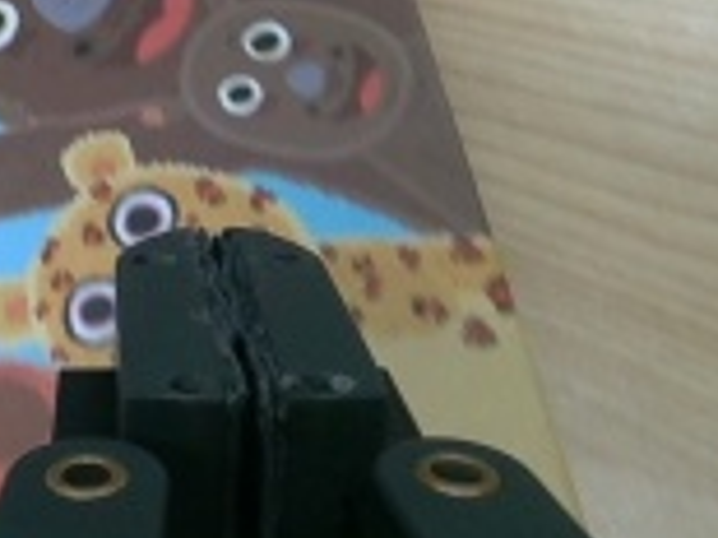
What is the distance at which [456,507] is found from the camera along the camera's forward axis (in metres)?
0.07

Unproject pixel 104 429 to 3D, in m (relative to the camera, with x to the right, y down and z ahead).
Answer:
(-0.020, 0.013, 0.077)

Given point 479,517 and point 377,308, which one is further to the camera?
point 377,308

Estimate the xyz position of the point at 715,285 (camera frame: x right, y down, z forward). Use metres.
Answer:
(0.045, 0.002, 0.146)

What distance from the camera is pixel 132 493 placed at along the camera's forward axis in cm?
6.4

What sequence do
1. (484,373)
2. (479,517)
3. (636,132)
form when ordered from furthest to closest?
(636,132) > (484,373) > (479,517)

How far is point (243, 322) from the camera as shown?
0.08m

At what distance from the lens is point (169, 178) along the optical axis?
0.400ft

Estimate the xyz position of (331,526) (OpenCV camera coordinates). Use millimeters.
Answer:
(-2, 19, 74)

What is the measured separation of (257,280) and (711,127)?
0.10 metres

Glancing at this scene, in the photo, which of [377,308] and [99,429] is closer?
[99,429]

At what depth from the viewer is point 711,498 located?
0.434 feet

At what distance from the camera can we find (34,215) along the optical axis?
11.5 cm

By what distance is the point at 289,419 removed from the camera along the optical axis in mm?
72

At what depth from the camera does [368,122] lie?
0.14 meters

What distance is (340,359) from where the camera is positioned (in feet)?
0.25

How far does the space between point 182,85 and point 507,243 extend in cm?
5.0

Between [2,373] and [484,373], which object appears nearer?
[2,373]

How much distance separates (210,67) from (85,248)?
1.44 inches

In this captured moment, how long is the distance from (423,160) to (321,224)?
1.00 inches

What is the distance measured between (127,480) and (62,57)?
8.6 centimetres

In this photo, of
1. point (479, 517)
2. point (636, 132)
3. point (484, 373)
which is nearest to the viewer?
point (479, 517)
